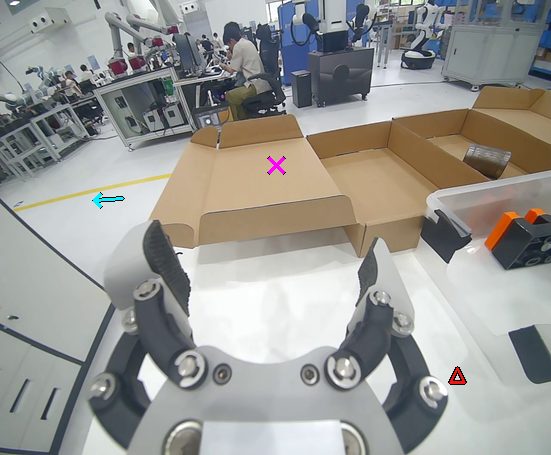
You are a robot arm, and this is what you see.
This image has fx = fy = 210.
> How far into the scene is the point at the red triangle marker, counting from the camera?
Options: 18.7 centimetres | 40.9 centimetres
18.7 centimetres
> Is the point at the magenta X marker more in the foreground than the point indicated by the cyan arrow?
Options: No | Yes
Yes
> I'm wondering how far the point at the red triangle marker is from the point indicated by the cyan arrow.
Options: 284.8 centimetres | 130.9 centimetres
284.8 centimetres
